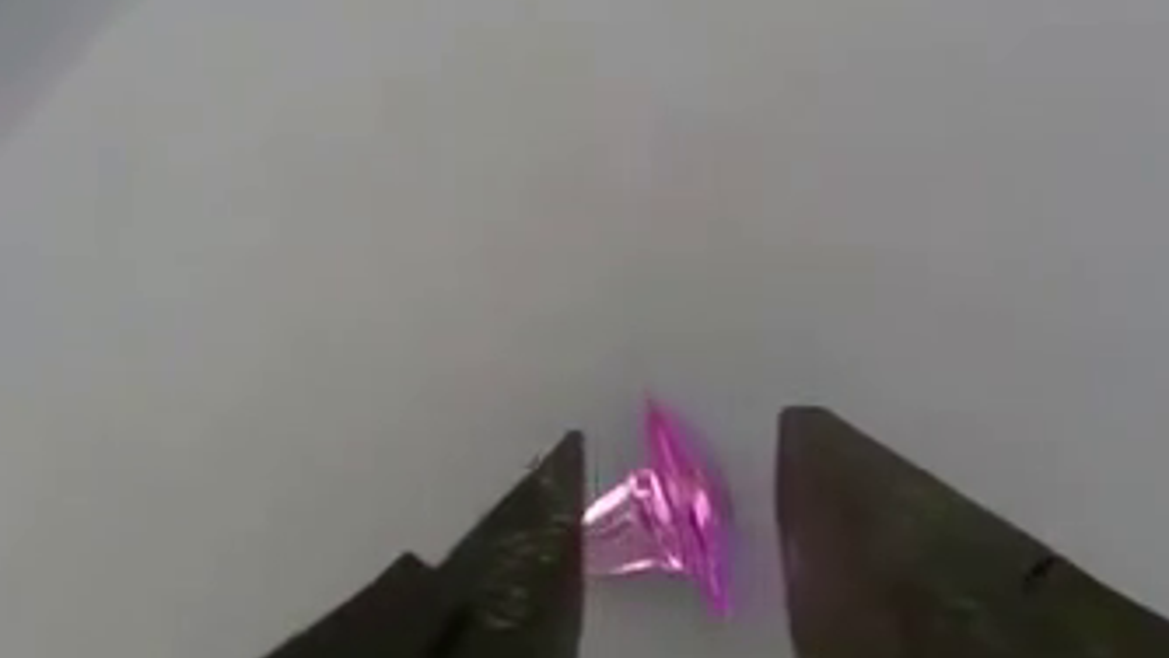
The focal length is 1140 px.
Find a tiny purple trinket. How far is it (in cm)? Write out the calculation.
Pixel: (659, 519)
Opposite edges: (658, 404), (658, 572)
Span in the image = 572 - 404 = 168 px
True span: about 1.9 cm
Depth = focal length * true span / span in the image = 1140 * 1.9 / 168 = 12.9 cm
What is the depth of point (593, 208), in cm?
13.3
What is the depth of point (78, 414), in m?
0.134
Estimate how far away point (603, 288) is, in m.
0.131
